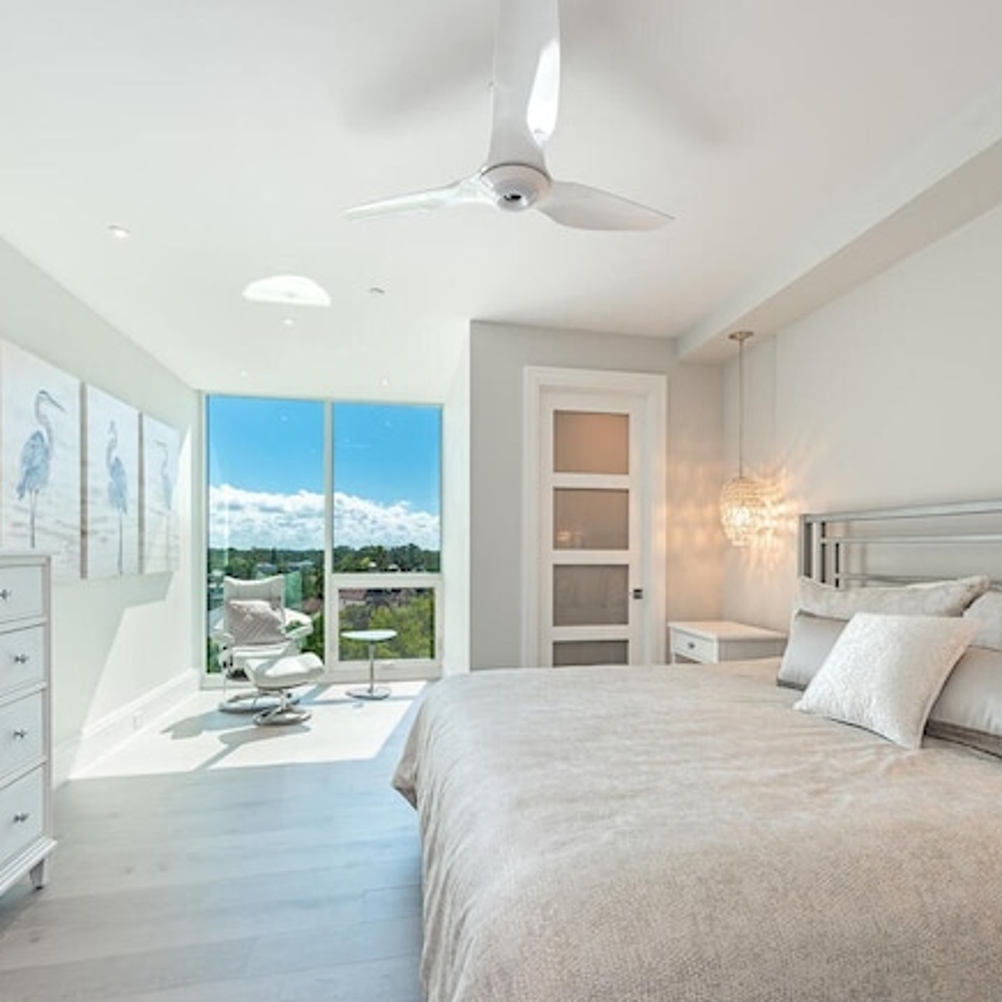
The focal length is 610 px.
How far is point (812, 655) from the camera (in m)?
2.201
